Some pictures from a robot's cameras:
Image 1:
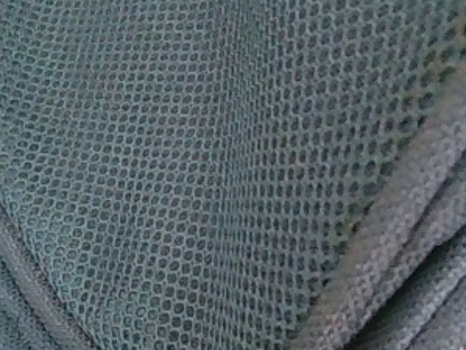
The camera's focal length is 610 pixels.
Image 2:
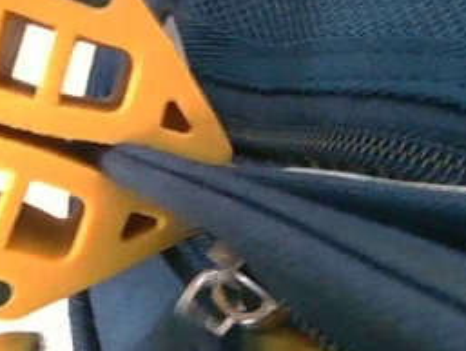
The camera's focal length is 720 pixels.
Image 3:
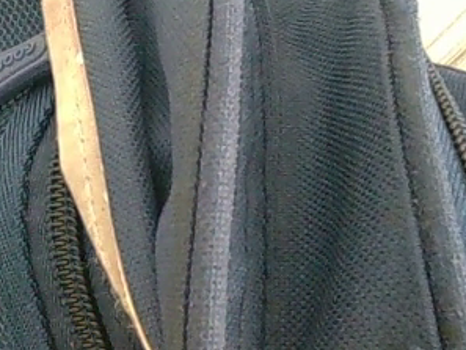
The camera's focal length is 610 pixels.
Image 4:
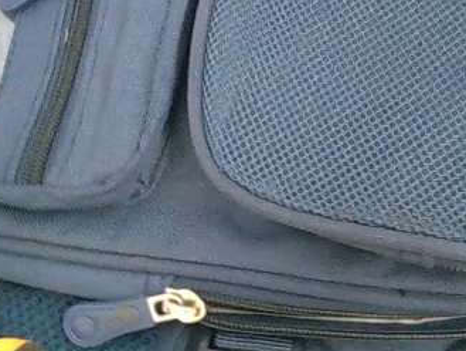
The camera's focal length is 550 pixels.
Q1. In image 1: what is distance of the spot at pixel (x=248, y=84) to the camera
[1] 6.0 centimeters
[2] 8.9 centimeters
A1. 2

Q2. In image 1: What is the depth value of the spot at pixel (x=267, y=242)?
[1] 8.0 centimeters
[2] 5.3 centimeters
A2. 1

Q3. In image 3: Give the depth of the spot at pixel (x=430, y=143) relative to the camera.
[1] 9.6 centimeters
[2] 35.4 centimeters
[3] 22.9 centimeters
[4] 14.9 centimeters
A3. 1

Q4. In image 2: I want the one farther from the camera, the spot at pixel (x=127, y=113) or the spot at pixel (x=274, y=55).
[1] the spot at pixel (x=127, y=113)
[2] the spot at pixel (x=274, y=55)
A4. 2

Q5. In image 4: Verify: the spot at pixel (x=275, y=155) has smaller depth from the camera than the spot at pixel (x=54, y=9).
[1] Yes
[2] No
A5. 1

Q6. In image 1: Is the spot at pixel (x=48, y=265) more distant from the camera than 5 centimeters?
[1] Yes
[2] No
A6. 1

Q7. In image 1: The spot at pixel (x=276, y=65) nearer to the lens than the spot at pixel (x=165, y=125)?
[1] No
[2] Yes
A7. 2

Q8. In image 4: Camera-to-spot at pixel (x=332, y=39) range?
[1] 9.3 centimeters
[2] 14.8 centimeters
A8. 2

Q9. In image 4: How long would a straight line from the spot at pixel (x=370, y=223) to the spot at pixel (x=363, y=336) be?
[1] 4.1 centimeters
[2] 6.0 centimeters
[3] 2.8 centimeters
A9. 1

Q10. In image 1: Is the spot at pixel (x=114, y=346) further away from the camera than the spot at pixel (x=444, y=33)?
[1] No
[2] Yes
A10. 2

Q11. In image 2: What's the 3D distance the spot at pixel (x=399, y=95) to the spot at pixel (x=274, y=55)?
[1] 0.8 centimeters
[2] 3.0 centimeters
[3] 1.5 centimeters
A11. 2

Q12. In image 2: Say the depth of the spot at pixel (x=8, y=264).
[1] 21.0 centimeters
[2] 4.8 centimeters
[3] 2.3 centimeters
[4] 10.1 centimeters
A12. 4

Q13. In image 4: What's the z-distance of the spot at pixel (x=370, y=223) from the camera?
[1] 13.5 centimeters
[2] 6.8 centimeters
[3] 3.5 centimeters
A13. 1

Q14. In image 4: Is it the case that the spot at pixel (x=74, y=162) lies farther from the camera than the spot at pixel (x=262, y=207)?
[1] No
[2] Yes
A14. 2

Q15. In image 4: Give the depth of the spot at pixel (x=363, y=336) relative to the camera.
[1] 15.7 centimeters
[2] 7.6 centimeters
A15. 1

